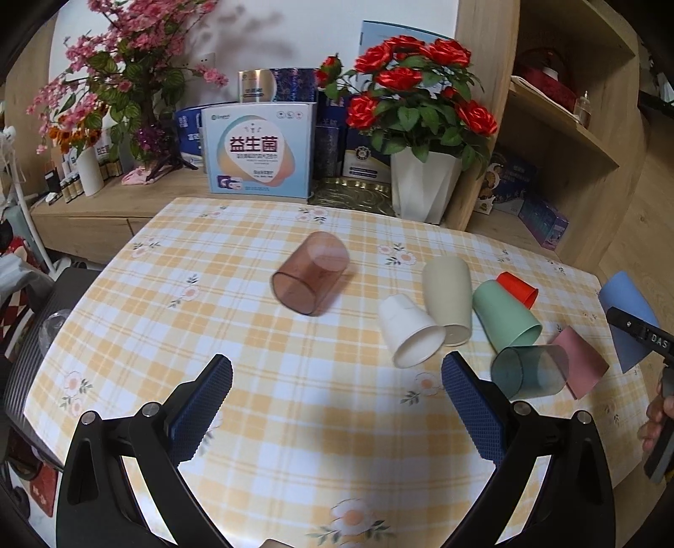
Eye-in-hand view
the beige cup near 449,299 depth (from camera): 11.6 in.
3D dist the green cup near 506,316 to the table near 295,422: 11.0 in.
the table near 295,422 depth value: 8.9 in.
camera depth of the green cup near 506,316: 11.0 in.
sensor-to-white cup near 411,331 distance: 9.8 in.
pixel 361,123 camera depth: 15.8 in.
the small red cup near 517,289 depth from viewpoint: 12.9 in.
